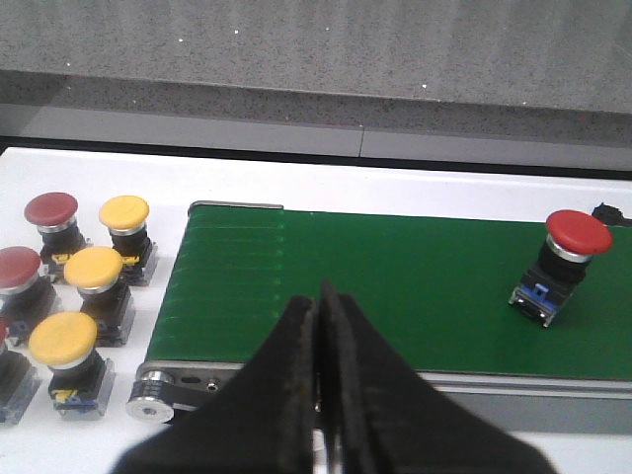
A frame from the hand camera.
Prompt: Along the approach vector, what's the offset from the TCP to the green conveyor belt? Give it in millimeters. No need to be exact. Don't use digits.
Response: Two hundred twenty-seven millimetres.

Prompt: How distant is the yellow button located at <64, 336> from the gripper fingertips? Give it in millimeters. No need to be exact. Don't use digits.
Response: Two hundred forty-seven millimetres.

Prompt: my fingertips and the red button located at <580, 232>: how far apart? Give it in millimeters. No need to be exact. Don't use digits.
Response: Two hundred sixty-nine millimetres.

